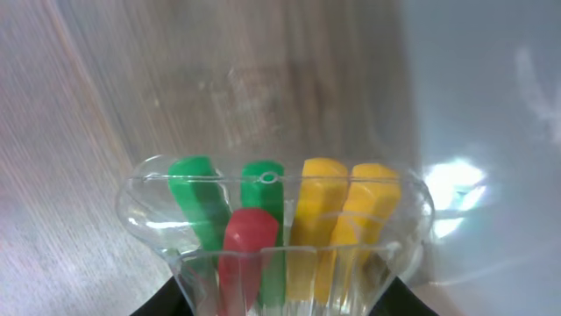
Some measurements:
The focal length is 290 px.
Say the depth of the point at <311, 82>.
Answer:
I'd estimate 15.0 cm.
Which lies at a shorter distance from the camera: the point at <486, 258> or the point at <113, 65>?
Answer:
Closer: the point at <113, 65>
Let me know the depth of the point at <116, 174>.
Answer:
That's 16.4 cm.
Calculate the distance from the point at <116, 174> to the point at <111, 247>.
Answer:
They're about 5.1 cm apart.
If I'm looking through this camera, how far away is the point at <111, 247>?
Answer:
About 17.8 cm from the camera.
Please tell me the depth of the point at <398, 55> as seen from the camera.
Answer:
14.6 cm.
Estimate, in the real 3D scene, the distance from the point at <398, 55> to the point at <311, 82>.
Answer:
Approximately 4.7 cm.
